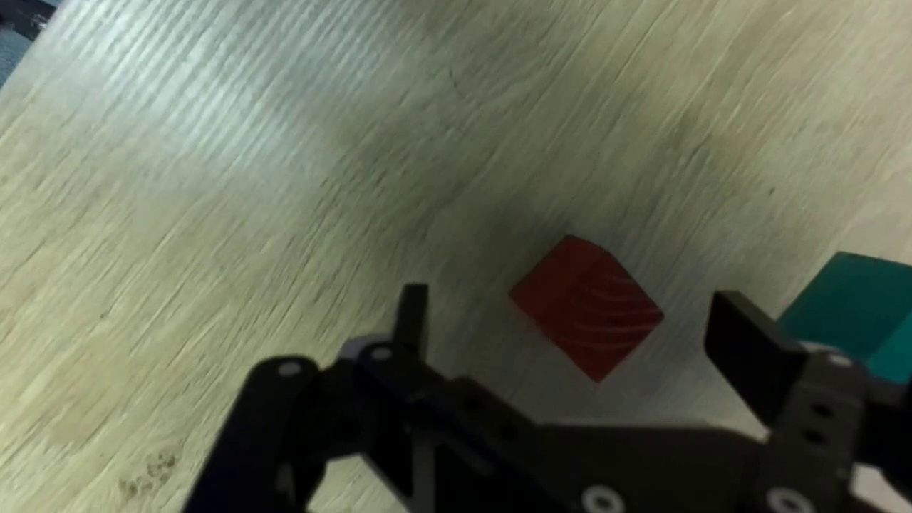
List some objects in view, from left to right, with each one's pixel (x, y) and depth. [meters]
red wooden cube: [579, 296], 0.194 m
teal block: [858, 306], 0.228 m

